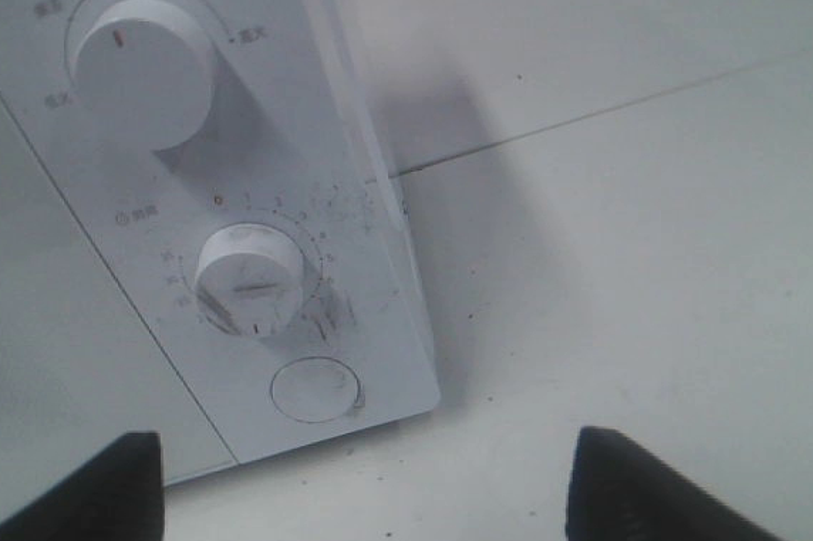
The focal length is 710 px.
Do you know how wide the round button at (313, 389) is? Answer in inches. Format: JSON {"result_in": 1.4}
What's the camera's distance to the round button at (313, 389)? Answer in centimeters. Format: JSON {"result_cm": 27.9}
